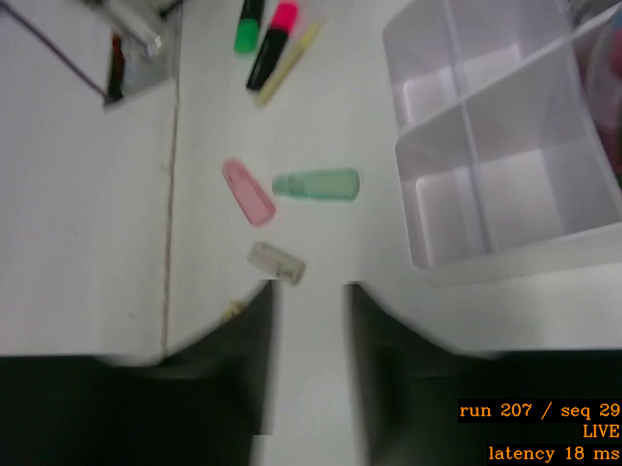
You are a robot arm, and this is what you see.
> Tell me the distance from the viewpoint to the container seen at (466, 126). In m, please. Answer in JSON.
{"estimate_m": 0.221}
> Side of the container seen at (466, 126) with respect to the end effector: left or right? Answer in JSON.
{"estimate": "right"}
